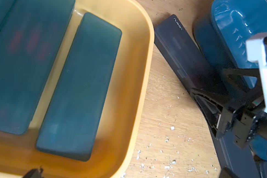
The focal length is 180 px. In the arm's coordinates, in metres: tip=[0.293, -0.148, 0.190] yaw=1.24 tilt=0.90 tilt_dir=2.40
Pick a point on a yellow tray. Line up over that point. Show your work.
Yellow tray: at (143, 66)
Going straight down, the gripper lands at: (67, 156)
Gap right in the picture ≈ 0.086 m
Gap up in the picture ≈ 0.110 m
Picture right, in the arm's axes = (cos(yaw), sin(yaw)) = (cos(1.24), sin(1.24)) = (0.325, 0.946)
Picture up, in the arm's axes = (-sin(yaw), cos(yaw)) = (-0.946, 0.325)
Move = gap right · picture right + gap up · picture up = 0.086 · (0.325, 0.946) + 0.110 · (-0.946, 0.325) = (-0.076, 0.117) m
Goal = tip + move = (0.293, -0.148) + (-0.076, 0.117) = (0.217, -0.031) m
Length of the move = √((-0.076)² + 0.117²) = 0.140 m
Lined up before moving (within 0.02 m)? 0.140 ≥ 0.02, so no
